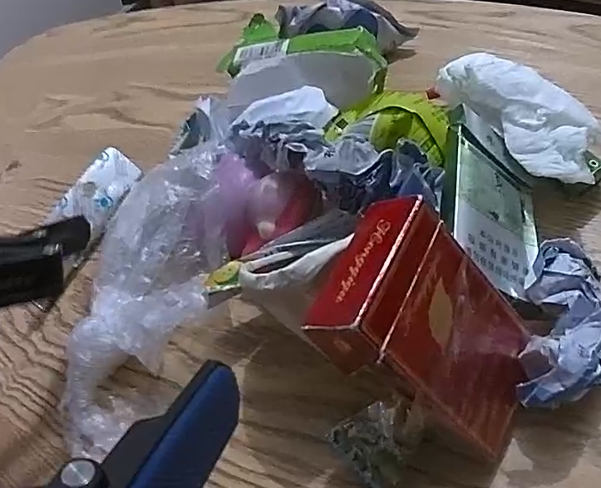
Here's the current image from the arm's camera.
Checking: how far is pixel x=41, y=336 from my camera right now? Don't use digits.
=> eleven inches
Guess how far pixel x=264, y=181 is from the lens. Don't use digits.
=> ten inches
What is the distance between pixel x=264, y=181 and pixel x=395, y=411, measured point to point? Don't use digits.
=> five inches
